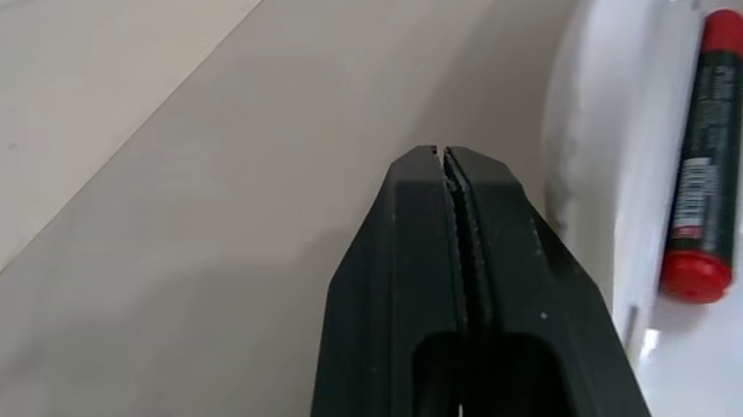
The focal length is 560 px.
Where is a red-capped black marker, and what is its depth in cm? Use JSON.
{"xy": [696, 268], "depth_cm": 13.2}
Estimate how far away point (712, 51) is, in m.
0.18
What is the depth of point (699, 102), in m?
0.17
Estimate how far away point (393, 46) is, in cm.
21.4
